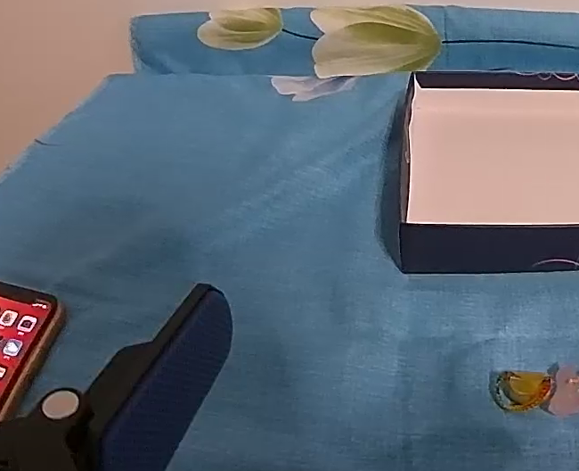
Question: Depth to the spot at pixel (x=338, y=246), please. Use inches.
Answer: 11.6 inches

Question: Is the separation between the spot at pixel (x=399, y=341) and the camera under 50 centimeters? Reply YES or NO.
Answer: YES

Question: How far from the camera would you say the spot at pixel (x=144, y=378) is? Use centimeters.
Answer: 8.8 centimeters

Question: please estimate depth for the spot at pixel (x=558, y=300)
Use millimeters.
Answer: 239 millimeters

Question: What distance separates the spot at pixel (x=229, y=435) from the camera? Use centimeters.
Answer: 21.5 centimeters

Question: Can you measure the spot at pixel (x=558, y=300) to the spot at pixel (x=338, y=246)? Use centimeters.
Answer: 11.7 centimeters

